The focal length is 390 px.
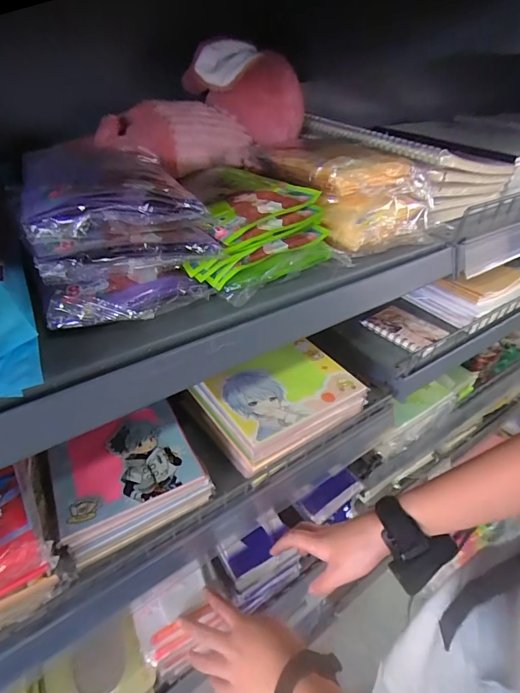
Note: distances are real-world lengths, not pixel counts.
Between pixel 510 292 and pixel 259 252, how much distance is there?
0.545 metres

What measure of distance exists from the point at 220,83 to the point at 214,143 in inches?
2.84

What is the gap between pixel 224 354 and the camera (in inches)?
10.76

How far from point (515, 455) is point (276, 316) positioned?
0.252 metres

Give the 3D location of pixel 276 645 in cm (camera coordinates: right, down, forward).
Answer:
(1.6, 30.1, 39.1)

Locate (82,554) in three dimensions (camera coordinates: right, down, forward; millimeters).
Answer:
(-166, 195, 363)

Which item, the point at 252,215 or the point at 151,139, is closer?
the point at 252,215

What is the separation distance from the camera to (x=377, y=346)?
583 mm

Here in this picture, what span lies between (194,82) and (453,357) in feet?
1.674

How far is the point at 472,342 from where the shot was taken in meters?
0.623

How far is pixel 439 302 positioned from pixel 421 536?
390 millimetres

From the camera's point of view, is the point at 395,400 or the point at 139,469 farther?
the point at 395,400

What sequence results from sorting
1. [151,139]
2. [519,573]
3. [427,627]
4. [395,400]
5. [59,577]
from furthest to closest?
[427,627] > [395,400] > [519,573] > [151,139] > [59,577]

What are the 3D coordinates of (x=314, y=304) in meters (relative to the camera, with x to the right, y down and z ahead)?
(0.045, -0.034, 0.317)

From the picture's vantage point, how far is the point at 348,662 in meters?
1.058

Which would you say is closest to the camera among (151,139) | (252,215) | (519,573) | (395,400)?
(252,215)

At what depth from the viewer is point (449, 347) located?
584 millimetres

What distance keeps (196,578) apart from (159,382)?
371 millimetres

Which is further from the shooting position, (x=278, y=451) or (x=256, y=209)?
(x=278, y=451)

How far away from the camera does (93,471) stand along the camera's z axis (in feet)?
1.319

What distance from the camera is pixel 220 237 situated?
0.289m

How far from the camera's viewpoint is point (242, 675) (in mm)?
398

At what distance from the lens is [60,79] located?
0.440 meters
